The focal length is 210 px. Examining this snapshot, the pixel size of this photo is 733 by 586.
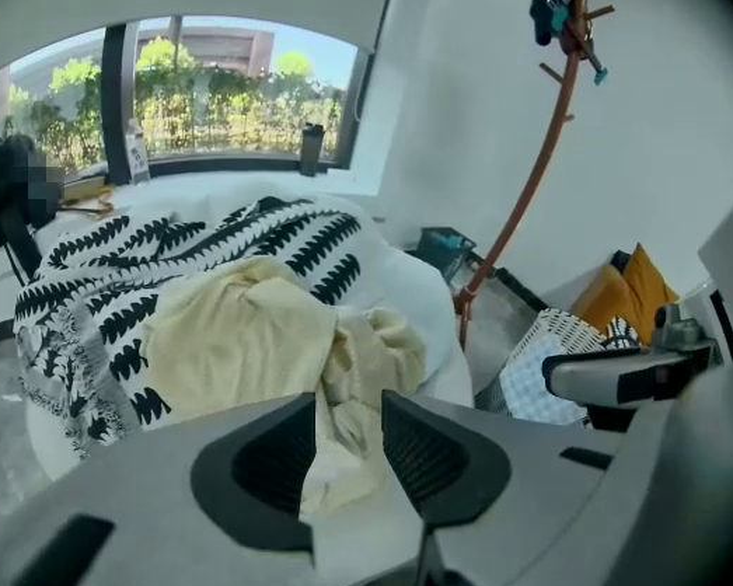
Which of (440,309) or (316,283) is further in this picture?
(440,309)

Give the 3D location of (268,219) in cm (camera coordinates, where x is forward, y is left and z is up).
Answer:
(35.1, 17.8, 13.6)

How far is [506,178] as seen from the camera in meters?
1.149

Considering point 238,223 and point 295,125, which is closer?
point 238,223

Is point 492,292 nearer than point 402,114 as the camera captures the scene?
No

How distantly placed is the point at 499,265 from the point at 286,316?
155.3 cm

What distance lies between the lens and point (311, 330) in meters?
0.219

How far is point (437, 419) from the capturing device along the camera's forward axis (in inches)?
2.81

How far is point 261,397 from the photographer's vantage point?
188 millimetres

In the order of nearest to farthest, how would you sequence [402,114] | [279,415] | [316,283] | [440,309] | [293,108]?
[279,415] → [316,283] → [440,309] → [402,114] → [293,108]

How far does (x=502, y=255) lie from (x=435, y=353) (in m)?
1.279

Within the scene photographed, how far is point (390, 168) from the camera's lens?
719mm

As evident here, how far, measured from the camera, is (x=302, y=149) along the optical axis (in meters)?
0.700

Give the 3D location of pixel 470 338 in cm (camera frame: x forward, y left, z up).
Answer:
(88.6, -45.6, -19.9)

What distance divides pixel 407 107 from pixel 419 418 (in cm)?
85.3

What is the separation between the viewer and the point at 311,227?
0.361m

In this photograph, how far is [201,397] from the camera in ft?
0.554

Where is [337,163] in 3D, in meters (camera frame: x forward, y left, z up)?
(0.863, 0.124, 0.589)

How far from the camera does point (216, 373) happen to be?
7.28 inches

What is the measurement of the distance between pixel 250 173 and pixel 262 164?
0.214 ft

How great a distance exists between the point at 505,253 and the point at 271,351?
1556 millimetres

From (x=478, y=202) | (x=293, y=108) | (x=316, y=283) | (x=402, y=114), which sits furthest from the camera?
(x=478, y=202)

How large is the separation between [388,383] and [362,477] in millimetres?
108
